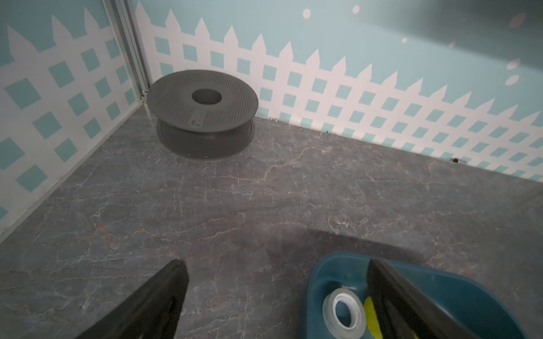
the spot at pixel [484, 59] depth value - 38.2cm
distance the spot at pixel [116, 159] to the spot at pixel [184, 164] - 10.6cm
farther target (the spot at pixel [116, 159], the spot at pixel [72, 262]) - the spot at pixel [116, 159]
farther-by the spot at pixel [317, 98] vs the spot at pixel [217, 89] - 8.1cm
the spot at pixel [65, 306] depth from viewpoint - 19.5cm
line length the spot at pixel [484, 59] to the spot at pixel [317, 98] - 33.3cm
the spot at pixel [184, 164] distance from viewpoint - 33.6cm
